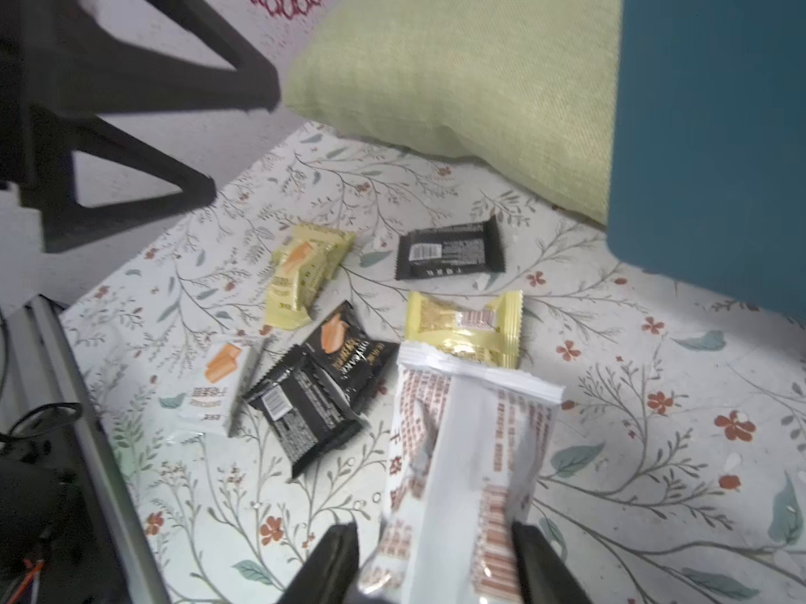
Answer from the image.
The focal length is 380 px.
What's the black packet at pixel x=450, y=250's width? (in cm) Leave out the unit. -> 4.1
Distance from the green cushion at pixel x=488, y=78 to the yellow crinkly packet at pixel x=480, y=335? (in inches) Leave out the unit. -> 6.5
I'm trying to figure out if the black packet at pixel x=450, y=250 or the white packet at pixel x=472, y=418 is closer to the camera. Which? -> white packet
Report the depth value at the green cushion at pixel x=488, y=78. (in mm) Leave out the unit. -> 260
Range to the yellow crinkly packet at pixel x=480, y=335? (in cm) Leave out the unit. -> 24.2
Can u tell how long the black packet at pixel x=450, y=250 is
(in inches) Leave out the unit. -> 3.3
